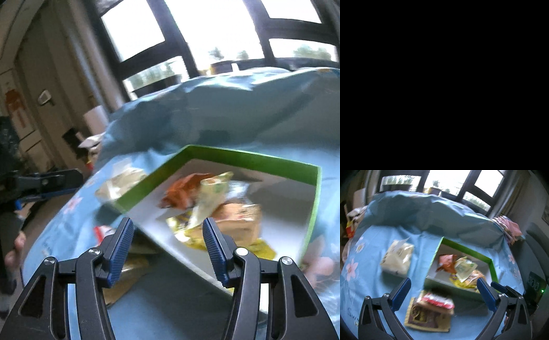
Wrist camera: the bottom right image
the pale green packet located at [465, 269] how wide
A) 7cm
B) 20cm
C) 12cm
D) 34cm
A)
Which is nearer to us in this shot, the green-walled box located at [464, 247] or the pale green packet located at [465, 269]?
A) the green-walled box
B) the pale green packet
B)
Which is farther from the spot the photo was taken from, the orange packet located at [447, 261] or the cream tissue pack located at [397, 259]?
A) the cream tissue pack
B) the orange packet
B)
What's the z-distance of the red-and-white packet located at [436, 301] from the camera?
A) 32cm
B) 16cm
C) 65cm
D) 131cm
B)
